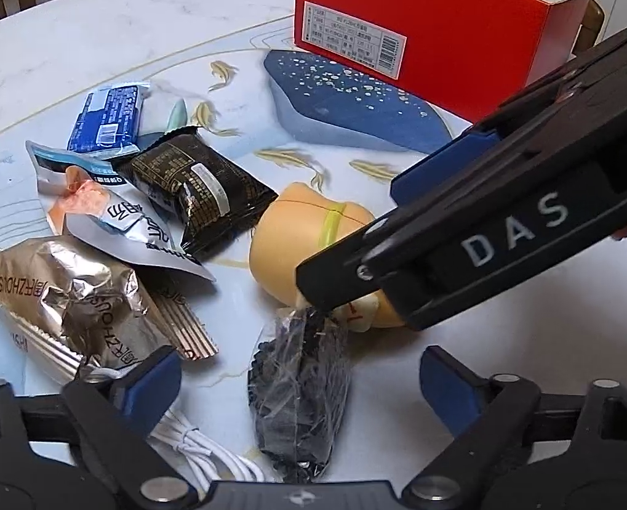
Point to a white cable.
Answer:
(194, 449)

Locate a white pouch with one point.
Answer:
(107,215)

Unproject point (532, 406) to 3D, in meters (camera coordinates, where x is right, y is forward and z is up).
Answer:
(0.045, 0.083, -0.031)

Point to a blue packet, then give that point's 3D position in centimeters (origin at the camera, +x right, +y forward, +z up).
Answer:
(107, 122), at (-12.9, 26.2, 8.3)

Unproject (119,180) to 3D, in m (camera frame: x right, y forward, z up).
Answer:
(-0.106, 0.234, 0.040)

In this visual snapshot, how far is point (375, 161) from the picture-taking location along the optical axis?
10.97 inches

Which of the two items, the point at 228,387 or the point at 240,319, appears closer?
the point at 228,387

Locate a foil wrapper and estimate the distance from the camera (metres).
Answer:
(71, 295), 0.143 metres

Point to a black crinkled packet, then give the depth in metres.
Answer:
(298, 400), 0.126 metres

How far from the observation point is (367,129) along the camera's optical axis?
30.2 cm

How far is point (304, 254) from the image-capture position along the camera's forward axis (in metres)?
0.168

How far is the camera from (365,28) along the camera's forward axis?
332 mm

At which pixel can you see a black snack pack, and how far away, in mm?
[194,184], 206 mm

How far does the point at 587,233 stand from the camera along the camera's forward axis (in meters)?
0.069

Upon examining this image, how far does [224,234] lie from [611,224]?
18.6cm

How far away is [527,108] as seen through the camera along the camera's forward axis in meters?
0.151

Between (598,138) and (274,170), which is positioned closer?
(598,138)

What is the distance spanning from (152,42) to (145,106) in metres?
0.123

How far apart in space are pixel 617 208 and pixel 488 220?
25 mm

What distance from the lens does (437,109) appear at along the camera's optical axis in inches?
13.06

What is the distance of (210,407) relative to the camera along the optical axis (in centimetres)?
16.8

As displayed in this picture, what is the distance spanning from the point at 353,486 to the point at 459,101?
31.5cm

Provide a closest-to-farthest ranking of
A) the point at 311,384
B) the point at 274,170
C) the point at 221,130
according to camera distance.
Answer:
the point at 311,384 → the point at 274,170 → the point at 221,130
